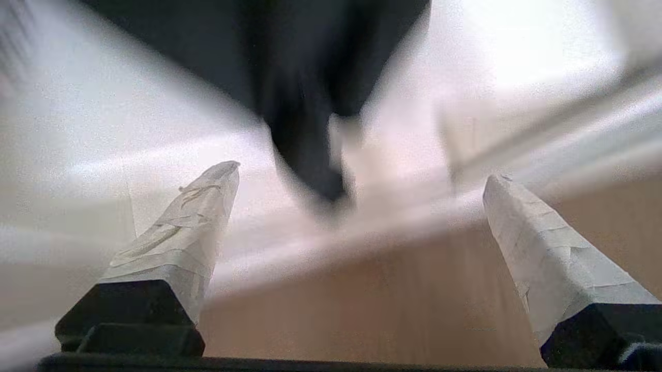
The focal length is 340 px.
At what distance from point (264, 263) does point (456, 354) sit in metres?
0.524

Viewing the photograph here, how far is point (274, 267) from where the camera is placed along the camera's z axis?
81.4 cm

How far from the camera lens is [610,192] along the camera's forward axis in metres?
1.054

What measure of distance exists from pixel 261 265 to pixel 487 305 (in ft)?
1.948

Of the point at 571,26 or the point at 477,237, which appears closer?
the point at 571,26

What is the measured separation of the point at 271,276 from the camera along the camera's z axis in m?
0.807

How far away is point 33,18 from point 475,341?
98.8 centimetres

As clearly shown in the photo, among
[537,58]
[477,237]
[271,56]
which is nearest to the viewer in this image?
[271,56]

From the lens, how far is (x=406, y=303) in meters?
0.842

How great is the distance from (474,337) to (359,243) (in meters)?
0.375

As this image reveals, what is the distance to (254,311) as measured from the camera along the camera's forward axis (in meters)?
0.780

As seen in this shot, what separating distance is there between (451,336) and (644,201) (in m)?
0.806

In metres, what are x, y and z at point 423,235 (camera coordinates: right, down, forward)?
(0.241, 0.122, 0.898)

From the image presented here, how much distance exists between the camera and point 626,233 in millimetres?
1027

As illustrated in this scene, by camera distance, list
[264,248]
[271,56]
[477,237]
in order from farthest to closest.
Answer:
[477,237] → [264,248] → [271,56]

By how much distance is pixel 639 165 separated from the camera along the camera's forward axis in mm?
1099

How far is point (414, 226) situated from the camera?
2.944 feet

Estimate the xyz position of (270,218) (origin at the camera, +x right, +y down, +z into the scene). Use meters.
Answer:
(-0.141, 0.066, 0.769)

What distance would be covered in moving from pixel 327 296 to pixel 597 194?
89.8 cm

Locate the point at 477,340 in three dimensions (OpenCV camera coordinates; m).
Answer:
(0.364, 0.381, 0.847)

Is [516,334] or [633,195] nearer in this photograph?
[516,334]

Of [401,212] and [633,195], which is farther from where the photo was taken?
[633,195]

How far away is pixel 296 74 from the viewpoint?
285 mm
